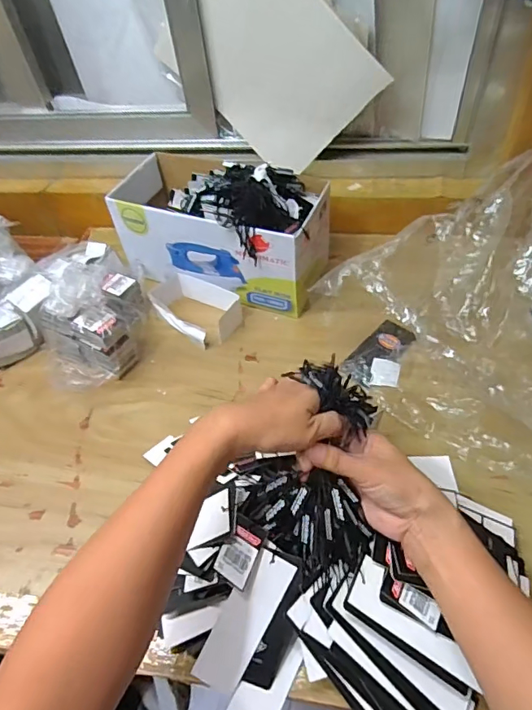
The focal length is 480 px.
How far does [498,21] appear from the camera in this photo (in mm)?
573

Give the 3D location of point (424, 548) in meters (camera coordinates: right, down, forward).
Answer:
(0.112, 0.137, 0.341)

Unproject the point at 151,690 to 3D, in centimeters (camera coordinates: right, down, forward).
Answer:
(-24.2, 70.9, 102.2)

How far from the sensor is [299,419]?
0.35 m

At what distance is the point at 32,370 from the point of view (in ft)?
2.04

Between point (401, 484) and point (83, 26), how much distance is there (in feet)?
2.45

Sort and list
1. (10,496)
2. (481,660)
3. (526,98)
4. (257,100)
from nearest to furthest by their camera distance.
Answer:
1. (481,660)
2. (10,496)
3. (526,98)
4. (257,100)

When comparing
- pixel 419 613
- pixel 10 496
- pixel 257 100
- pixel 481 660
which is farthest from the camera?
pixel 257 100

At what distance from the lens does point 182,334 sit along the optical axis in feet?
2.10

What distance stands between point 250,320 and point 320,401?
0.31m

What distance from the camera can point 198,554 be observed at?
40.9 cm

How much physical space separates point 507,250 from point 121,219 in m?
0.47

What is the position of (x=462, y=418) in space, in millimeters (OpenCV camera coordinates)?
(212, 69, 520)

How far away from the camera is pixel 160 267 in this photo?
69.0cm

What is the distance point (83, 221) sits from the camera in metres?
0.85

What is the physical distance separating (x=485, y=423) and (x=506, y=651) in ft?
0.84

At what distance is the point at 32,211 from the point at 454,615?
2.701 ft

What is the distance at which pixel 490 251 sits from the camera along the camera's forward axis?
17.05 inches

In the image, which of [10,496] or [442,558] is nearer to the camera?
[442,558]

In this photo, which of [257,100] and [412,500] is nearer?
[412,500]

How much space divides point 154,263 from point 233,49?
12.03 inches

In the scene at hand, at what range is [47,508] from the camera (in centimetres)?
50.5

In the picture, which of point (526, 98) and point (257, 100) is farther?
point (257, 100)
